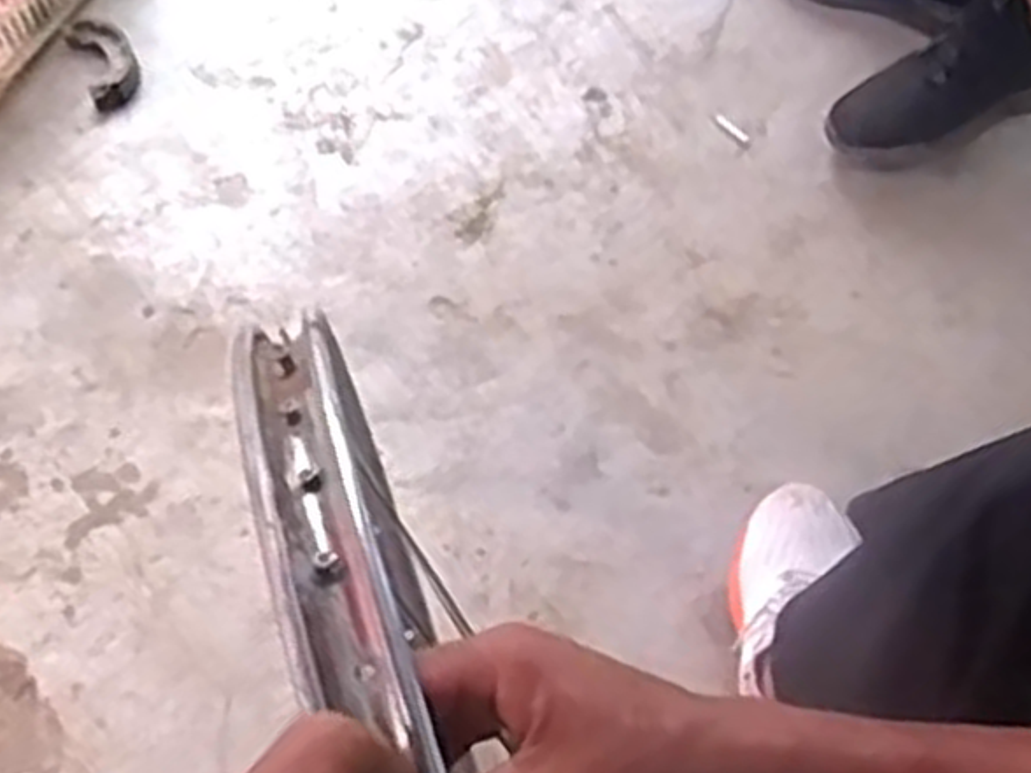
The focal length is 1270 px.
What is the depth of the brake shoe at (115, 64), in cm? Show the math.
Edges: (82, 18), (124, 109)
True span parallel to the image plane: about 9.3 cm
Apparent span = sqrt((124 - 82)^2 + (109 - 18)^2) = 100 px
Depth = focal length * true span / apparent span = 1270 * 9.3 / 100 = 118.1 cm
